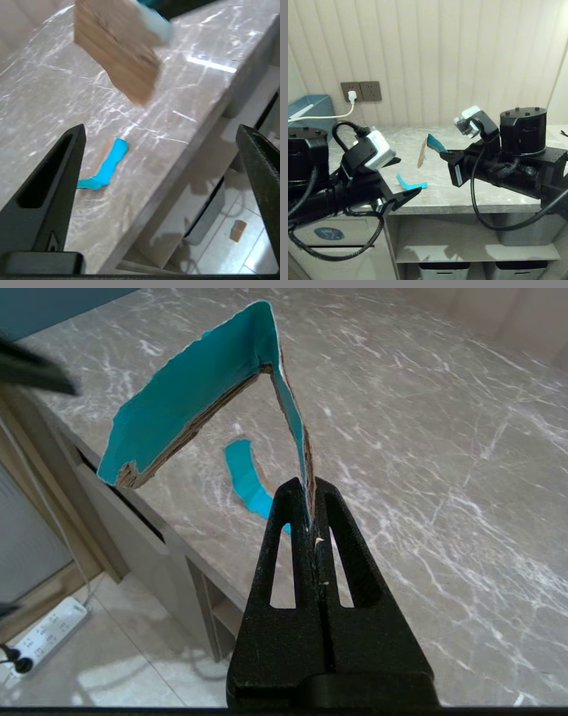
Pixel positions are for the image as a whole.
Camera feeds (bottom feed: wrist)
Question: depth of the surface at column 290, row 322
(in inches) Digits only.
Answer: 21.2

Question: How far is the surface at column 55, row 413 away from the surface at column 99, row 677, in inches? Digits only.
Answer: 34.9

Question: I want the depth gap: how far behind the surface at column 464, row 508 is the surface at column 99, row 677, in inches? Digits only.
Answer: 25.7

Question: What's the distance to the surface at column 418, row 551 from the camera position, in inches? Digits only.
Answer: 13.4

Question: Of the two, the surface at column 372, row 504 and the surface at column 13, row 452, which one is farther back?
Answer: surface at column 13, row 452

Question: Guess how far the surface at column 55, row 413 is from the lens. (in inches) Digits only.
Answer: 15.7

